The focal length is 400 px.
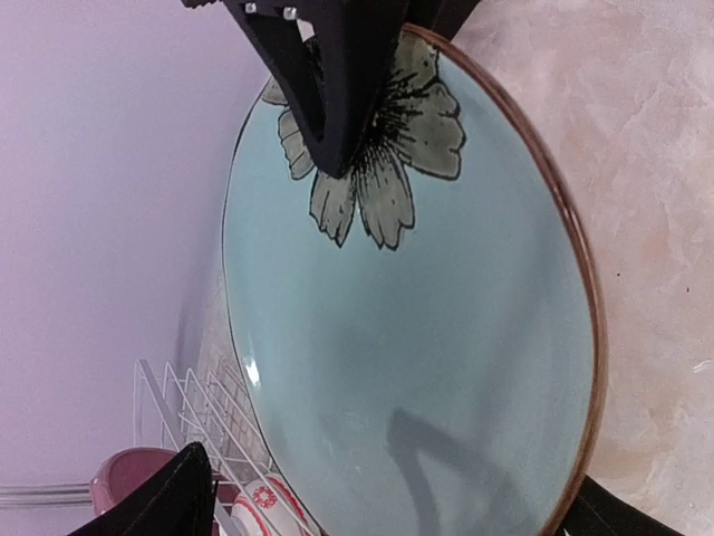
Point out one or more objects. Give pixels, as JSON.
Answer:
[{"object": "pale teal plate", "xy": [446, 335]}]

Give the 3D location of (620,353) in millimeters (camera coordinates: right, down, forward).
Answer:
(130, 42, 163)

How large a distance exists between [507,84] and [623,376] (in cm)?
18.6

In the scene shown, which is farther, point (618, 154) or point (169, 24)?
point (169, 24)

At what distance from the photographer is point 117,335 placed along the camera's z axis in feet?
1.629

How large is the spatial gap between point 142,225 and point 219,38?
265 mm

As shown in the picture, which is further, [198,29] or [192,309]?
[192,309]

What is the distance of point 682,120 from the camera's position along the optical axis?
14.2cm

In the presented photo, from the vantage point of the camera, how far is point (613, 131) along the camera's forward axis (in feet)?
0.564

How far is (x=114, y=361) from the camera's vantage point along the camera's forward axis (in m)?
0.505

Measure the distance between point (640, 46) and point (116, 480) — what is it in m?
0.548

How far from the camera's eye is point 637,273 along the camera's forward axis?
16.0 centimetres

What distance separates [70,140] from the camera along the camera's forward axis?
0.366m

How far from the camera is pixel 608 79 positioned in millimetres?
172

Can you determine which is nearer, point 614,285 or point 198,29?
point 614,285

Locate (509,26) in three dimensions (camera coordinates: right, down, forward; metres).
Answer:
(0.103, -0.165, 0.220)

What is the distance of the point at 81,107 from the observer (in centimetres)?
35.9
